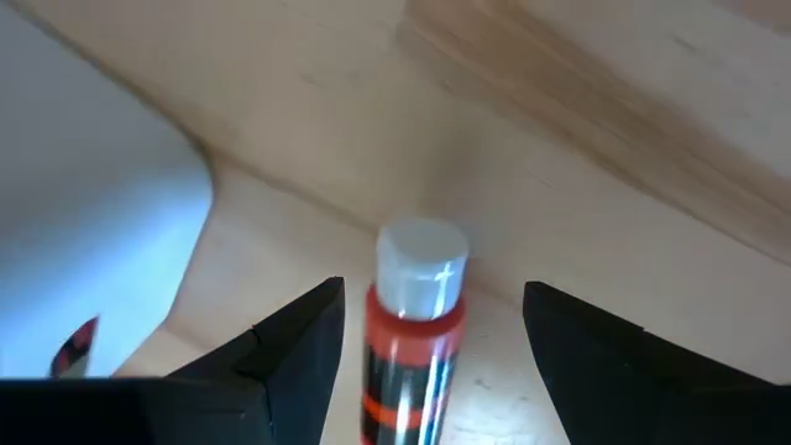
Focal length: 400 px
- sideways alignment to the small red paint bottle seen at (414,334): left: 0.5 cm
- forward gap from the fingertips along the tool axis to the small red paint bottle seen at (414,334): 0.5 cm
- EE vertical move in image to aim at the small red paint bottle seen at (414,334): down
